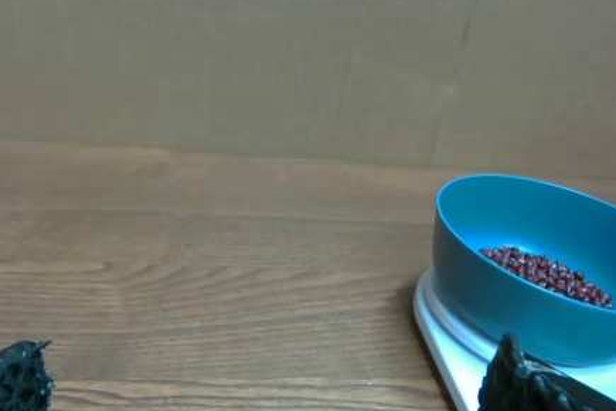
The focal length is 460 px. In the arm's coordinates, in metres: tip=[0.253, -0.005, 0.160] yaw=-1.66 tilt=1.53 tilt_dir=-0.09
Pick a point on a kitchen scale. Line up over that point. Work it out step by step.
Kitchen scale: pixel (462, 347)
Where the gripper would land: below the picture
Gap right in the picture ~ 0.149 m
Gap up in the picture ~ 0.162 m
Picture right, in the arm's axes = (cos(yaw), sin(yaw)) = (cos(-1.66), sin(-1.66)) = (-0.089, -0.996)
Picture up, in the arm's axes = (-sin(yaw), cos(yaw)) = (0.996, -0.089)
Move = gap right * picture right + gap up * picture up = 0.149 * (-0.089, -0.996) + 0.162 * (0.996, -0.089) = (0.148, -0.163) m
New position = tip + move = (0.253, -0.005) + (0.148, -0.163) = (0.401, -0.168) m
Length of the move = sqrt(0.148**2 + (-0.163)**2) = 0.220 m
Already lined up (within 0.02 m)? 0.220 >= 0.02, so no
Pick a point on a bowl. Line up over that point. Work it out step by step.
Bowl: pixel (500, 210)
Where the gripper would land: below the picture
Gap right in the picture ~ 0.206 m
Gap up in the picture ~ 0.273 m
Picture right, in the arm's axes = (cos(yaw), sin(yaw)) = (cos(-1.66), sin(-1.66)) = (-0.089, -0.996)
Picture up, in the arm's axes = (-sin(yaw), cos(yaw)) = (0.996, -0.089)
Move = gap right * picture right + gap up * picture up = 0.206 * (-0.089, -0.996) + 0.273 * (0.996, -0.089) = (0.254, -0.229) m
New position = tip + move = (0.253, -0.005) + (0.254, -0.229) = (0.507, -0.234) m
Length of the move = sqrt(0.254**2 + (-0.229)**2) = 0.342 m
Already lined up (within 0.02 m)? 0.342 >= 0.02, so no
